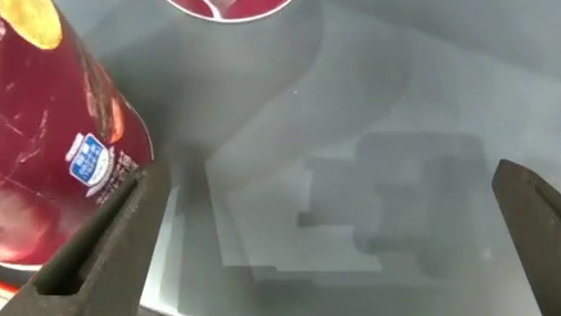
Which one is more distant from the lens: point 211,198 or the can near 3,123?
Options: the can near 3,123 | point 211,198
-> point 211,198
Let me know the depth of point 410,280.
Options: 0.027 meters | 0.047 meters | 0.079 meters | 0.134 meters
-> 0.134 meters
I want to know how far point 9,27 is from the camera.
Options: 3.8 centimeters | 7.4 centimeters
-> 7.4 centimeters
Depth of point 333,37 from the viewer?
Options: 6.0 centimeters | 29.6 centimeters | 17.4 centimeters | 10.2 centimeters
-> 17.4 centimeters
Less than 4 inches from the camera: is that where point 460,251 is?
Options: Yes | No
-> No
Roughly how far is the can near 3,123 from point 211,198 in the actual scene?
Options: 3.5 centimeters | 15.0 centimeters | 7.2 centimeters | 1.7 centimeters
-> 7.2 centimeters
